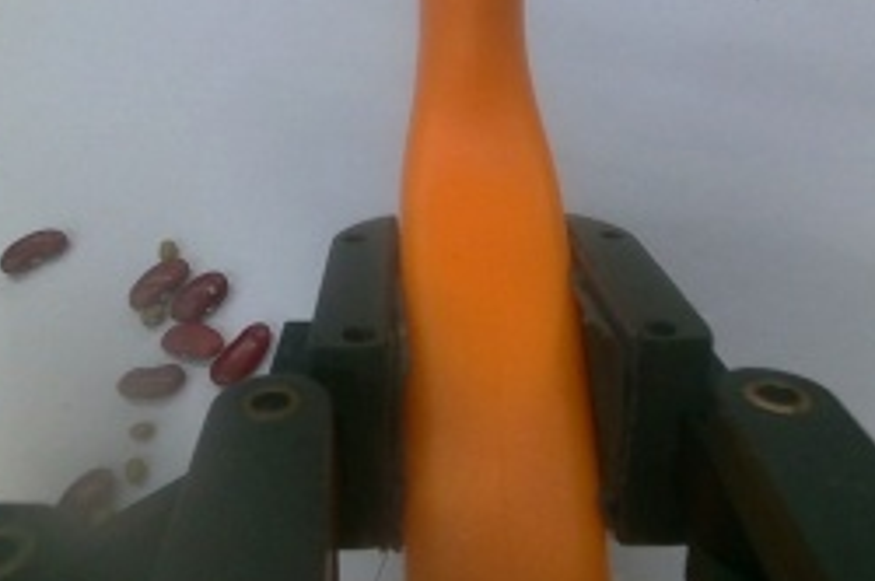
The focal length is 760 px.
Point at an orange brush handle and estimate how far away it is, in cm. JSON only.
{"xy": [505, 533], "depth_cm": 7.0}
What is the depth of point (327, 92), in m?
0.21
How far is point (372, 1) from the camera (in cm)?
22.2
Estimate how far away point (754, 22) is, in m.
0.20
